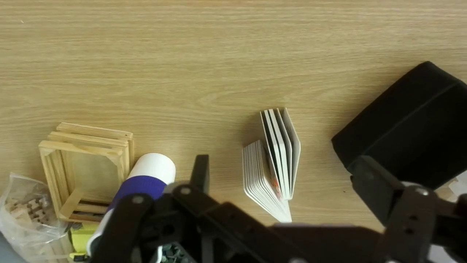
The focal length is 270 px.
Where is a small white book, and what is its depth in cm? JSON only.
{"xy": [271, 154], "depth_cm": 34.2}
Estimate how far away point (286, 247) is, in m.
0.074
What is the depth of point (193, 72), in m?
0.368
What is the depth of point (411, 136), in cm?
42.1
